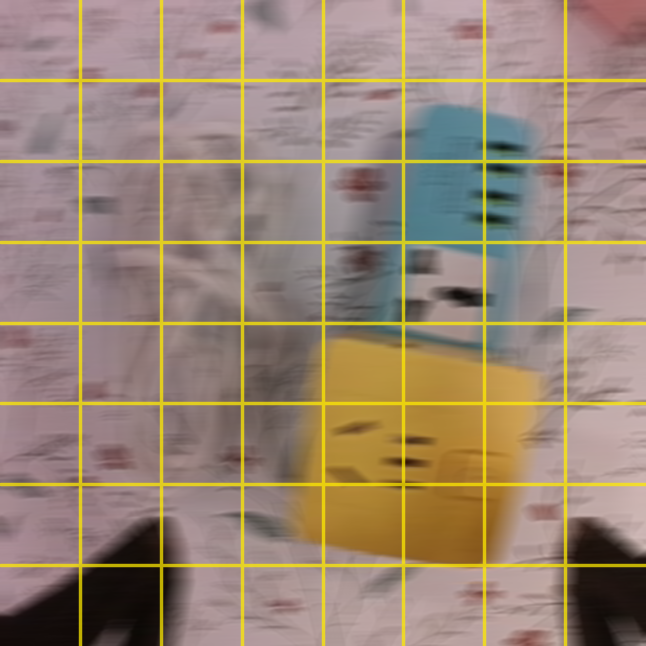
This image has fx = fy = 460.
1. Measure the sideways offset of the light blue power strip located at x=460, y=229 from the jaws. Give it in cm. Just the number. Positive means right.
3.5
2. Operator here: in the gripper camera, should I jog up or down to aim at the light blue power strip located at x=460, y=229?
up
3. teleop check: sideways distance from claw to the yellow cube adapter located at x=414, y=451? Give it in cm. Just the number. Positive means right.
1.1
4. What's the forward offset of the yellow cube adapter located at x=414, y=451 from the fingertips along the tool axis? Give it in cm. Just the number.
2.8
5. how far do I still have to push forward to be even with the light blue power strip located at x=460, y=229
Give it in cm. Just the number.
11.0
